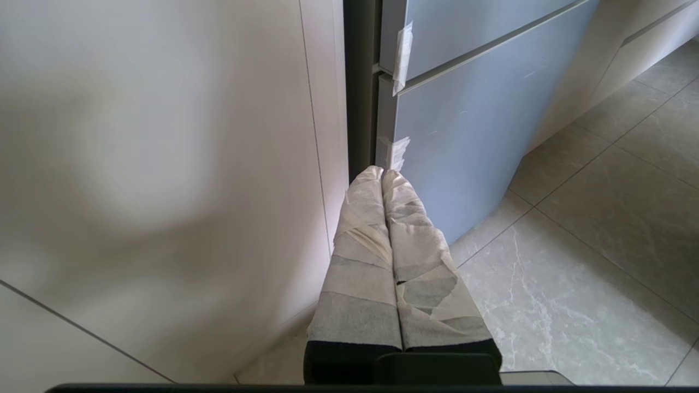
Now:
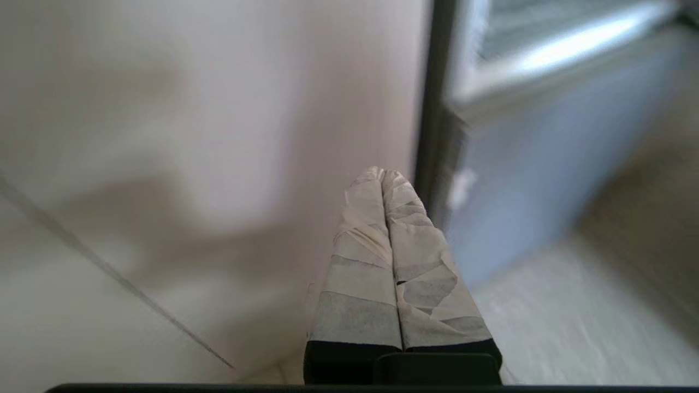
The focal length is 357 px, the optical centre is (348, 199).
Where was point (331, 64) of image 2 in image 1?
[247, 25]
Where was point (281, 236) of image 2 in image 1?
[216, 229]
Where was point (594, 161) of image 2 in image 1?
[517, 127]
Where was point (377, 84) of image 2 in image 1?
[299, 49]
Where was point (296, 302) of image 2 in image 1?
[244, 303]
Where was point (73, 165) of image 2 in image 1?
out of view
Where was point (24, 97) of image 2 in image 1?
out of view
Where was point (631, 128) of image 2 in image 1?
[544, 92]
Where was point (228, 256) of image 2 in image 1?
[157, 257]
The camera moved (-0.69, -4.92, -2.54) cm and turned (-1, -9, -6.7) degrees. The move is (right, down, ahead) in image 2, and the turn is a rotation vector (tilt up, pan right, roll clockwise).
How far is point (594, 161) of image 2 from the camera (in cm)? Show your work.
Match in image 1: (517, 127)
Lens distortion: small
With the camera's turn undone = (517, 127) rotated by (1, 9, 6.7) degrees = (601, 139)
Shift in y = 139 - 161 = -22 px
Pixels from centre = 139 - 199 = -60 px
Depth = (focal length * move down - pixels from centre * move ahead) / shift = (357 * (-4.92) - (-60) * (-2.54)) / (-22) = (-1756.44 - 152.4) / (-22) = -1908.84 / (-22) = 86.8 cm
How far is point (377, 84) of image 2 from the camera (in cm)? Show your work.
Match in image 1: (299, 49)
Lens distortion: small
With the camera's turn undone = (299, 49) rotated by (1, 9, 6.7) degrees = (373, 41)
Shift in y = 41 - 84 = -43 px
Pixels from centre = 41 - 199 = -158 px
Depth = (focal length * move down - pixels from centre * move ahead) / shift = (357 * (-4.92) - (-158) * (-2.54)) / (-43) = (-1756.44 - 401.32) / (-43) = -2157.76 / (-43) = 50.2 cm
